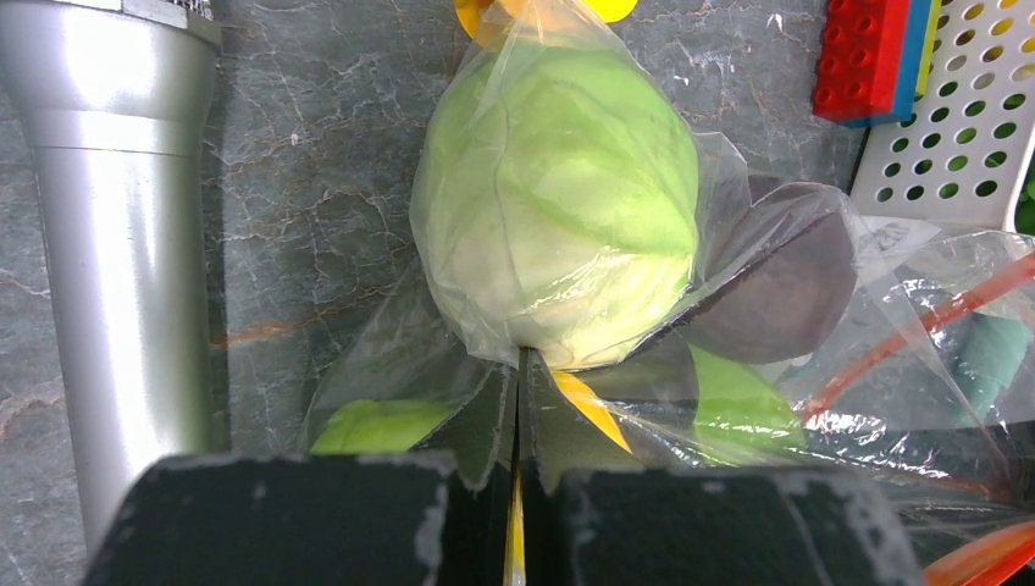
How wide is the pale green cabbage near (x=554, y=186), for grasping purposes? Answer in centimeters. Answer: 7.5 cm
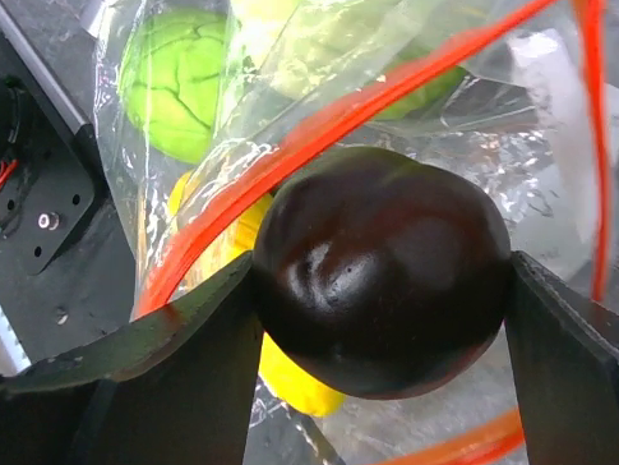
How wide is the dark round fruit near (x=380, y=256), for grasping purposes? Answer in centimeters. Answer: 6.0 cm
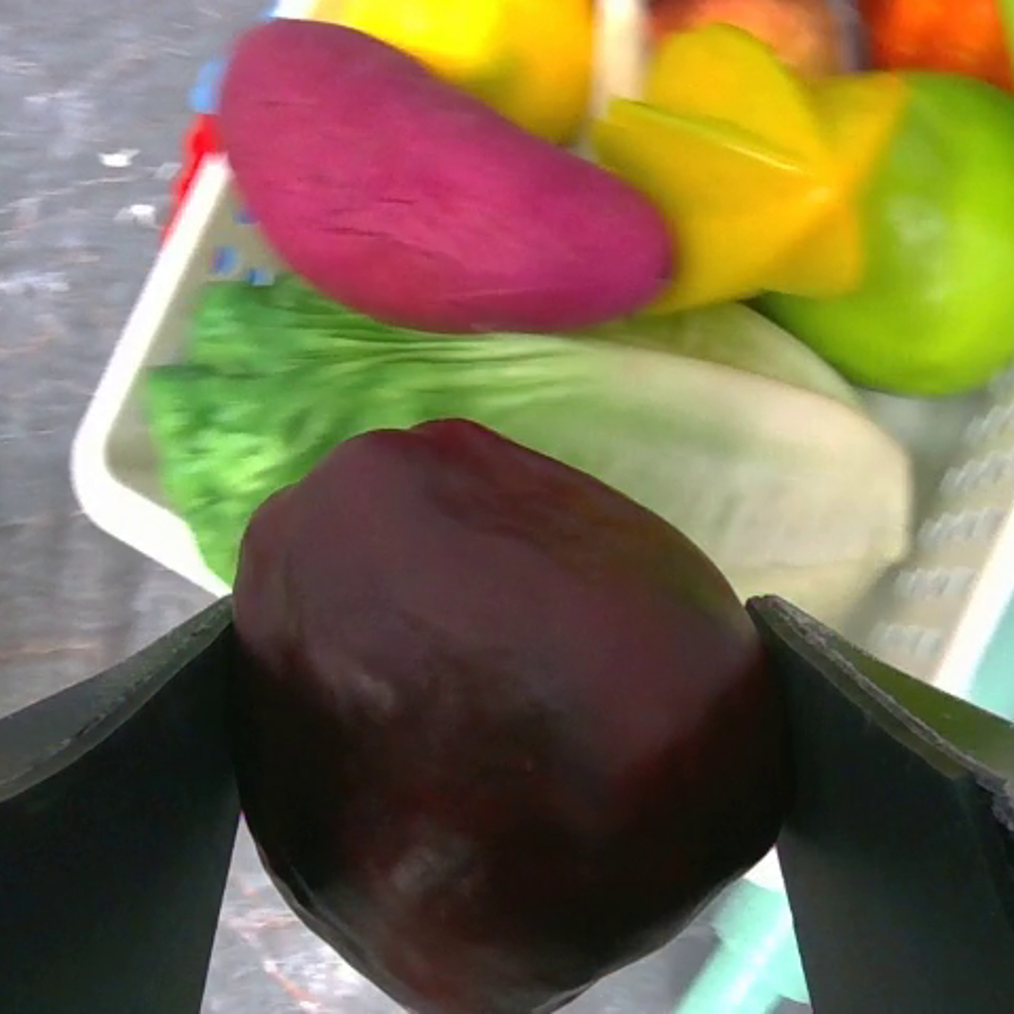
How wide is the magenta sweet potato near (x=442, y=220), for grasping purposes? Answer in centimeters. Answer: 4.4 cm
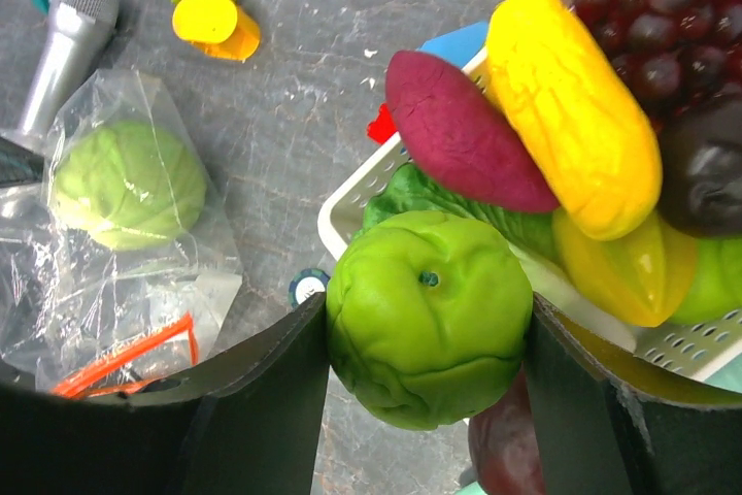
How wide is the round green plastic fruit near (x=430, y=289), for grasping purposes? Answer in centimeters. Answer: 5.6 cm
